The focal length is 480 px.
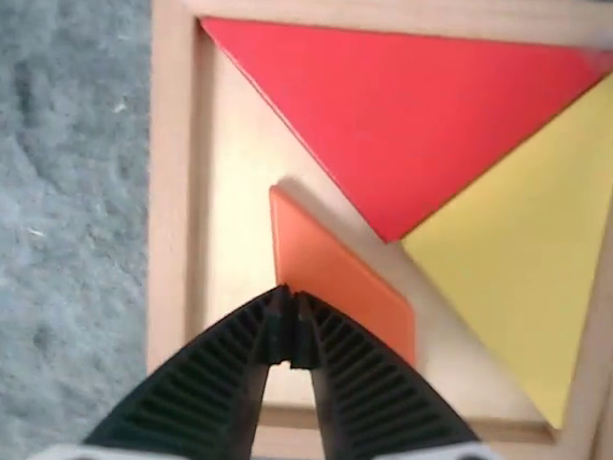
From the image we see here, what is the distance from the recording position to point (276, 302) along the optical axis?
0.117 metres

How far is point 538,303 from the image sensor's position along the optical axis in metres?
0.123

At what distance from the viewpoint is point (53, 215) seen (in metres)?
0.129

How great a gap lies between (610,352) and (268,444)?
9.6 cm

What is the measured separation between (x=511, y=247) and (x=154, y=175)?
0.292ft

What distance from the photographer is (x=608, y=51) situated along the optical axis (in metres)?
0.108

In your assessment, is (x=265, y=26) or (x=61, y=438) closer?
(x=265, y=26)

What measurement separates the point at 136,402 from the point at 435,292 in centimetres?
7.7

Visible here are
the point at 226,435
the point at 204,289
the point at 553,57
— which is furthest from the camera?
the point at 204,289

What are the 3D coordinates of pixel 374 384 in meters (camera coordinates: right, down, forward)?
(0.013, 0.030, 0.094)

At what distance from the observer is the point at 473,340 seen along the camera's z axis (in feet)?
0.433

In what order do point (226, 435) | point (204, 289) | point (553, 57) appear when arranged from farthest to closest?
1. point (204, 289)
2. point (553, 57)
3. point (226, 435)

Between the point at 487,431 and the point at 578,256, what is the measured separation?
5.5 cm

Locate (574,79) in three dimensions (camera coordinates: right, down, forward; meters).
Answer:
(0.061, -0.034, 0.109)

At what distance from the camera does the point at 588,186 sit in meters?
0.114

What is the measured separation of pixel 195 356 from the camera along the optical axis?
0.098 metres

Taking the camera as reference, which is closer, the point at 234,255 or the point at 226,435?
the point at 226,435

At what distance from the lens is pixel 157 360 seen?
5.08 inches

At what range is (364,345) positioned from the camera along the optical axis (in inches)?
4.07

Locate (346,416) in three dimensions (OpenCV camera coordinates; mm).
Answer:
(7, 33, 87)

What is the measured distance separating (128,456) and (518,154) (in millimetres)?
100

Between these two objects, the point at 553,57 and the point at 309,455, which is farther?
the point at 309,455

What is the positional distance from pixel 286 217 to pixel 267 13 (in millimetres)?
47
